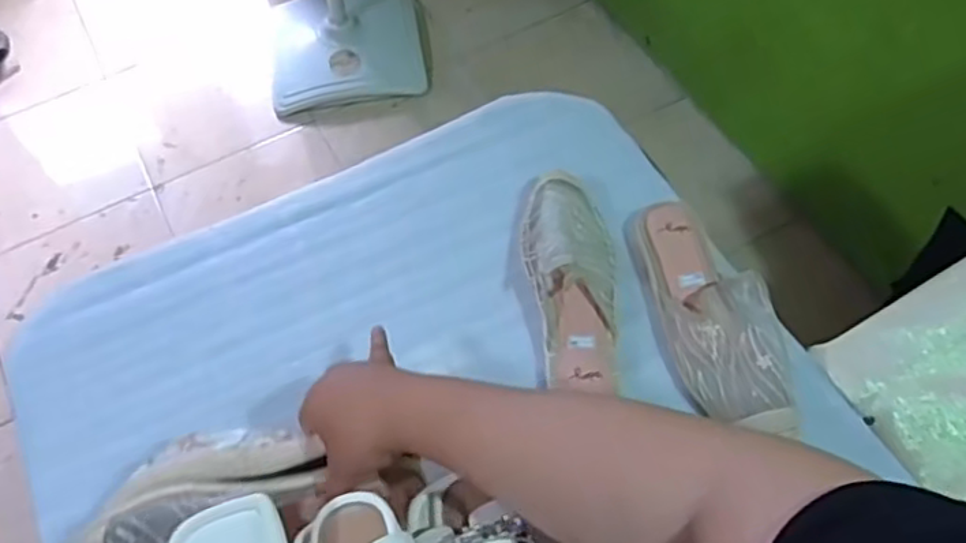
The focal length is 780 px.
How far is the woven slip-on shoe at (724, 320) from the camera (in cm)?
70.7
